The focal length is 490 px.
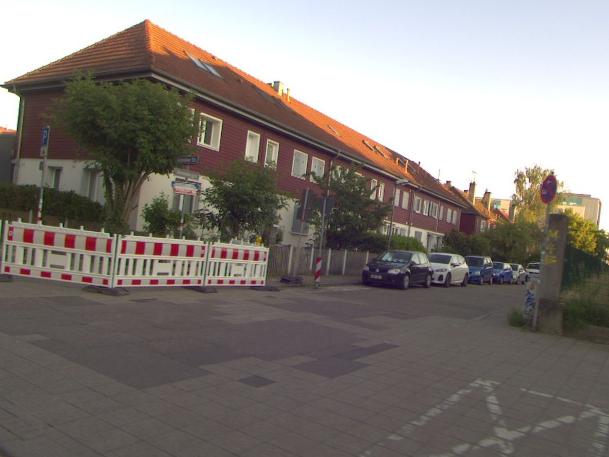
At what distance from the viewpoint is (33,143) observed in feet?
69.6

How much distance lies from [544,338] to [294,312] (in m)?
4.92

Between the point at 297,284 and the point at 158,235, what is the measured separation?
4465mm

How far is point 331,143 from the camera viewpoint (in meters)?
25.9

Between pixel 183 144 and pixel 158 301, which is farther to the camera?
pixel 183 144

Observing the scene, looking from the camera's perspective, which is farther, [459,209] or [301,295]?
[459,209]

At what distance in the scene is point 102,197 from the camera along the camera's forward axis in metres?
18.2

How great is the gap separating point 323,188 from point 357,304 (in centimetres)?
1035

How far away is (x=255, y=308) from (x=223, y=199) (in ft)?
20.7

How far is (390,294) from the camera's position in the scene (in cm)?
1585

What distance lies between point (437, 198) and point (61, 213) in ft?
96.3

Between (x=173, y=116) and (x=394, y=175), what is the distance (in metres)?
19.7

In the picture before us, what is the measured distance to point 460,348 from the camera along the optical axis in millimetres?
7589

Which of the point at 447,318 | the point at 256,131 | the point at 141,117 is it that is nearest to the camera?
the point at 447,318

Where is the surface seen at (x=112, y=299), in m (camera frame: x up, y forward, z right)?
(-1.22, 8.99, -3.39)

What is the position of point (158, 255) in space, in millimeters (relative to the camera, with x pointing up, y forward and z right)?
(-546, 10310, -2973)

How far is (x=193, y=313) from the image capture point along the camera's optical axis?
27.5 feet

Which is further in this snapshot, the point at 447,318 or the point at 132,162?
the point at 132,162

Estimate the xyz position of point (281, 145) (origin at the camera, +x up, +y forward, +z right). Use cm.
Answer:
(364, 2275, -98)

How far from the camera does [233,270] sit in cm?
1466

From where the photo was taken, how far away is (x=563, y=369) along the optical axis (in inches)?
257

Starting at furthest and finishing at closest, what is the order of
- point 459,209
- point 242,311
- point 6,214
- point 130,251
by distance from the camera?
1. point 459,209
2. point 6,214
3. point 130,251
4. point 242,311

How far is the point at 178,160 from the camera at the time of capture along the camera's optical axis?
1365cm
